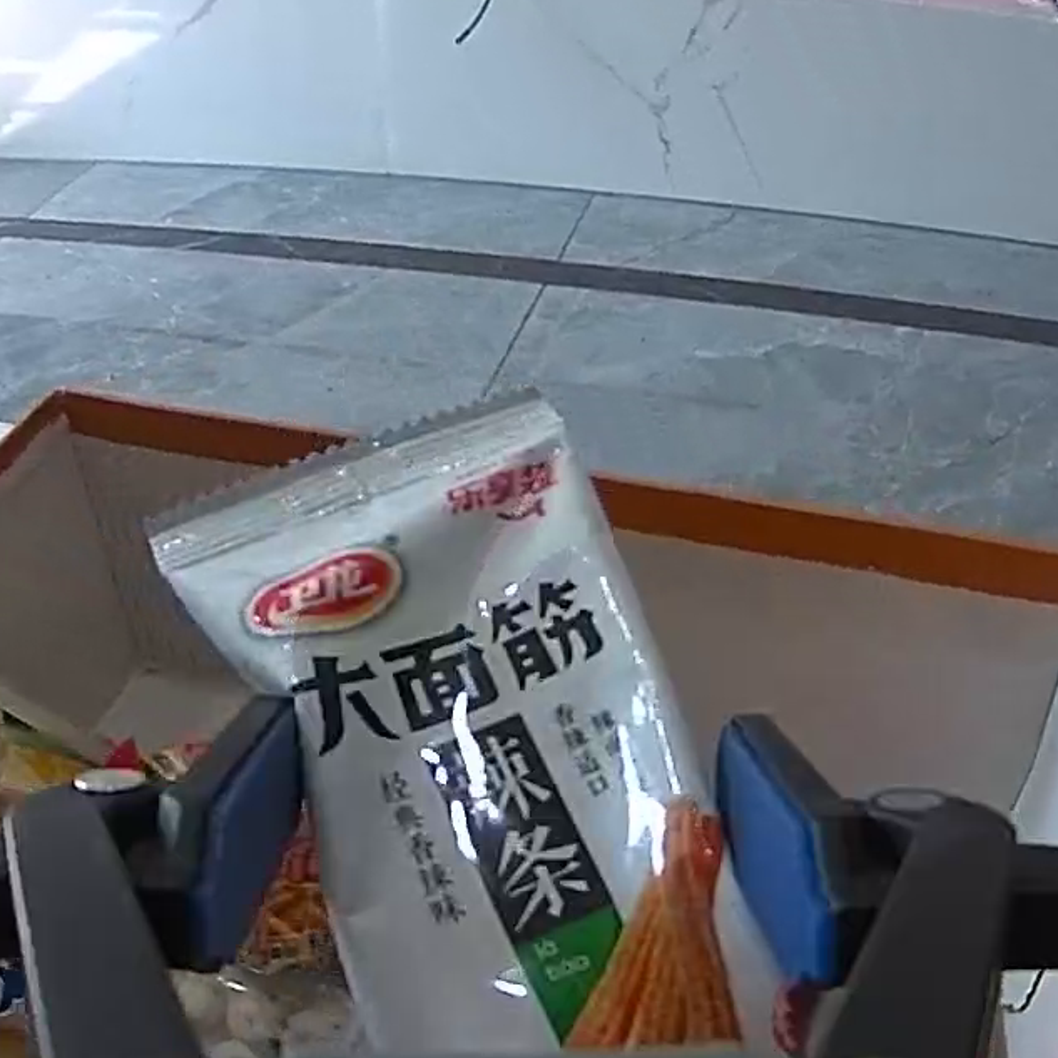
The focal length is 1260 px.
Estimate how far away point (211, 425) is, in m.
0.34
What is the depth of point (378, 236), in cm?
156.4
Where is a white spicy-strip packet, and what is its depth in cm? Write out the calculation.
Position in the image: (529, 878)
Endpoints: (316, 836), (672, 695)
Apparent size = sqrt((672 - 316)^2 + (836 - 695)^2) = 383 px
Actual size: about 4.4 cm
Depth = focal length * actual size / apparent size = 1260 * 4.4 / 383 = 14.5 cm
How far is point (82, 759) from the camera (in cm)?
32.2
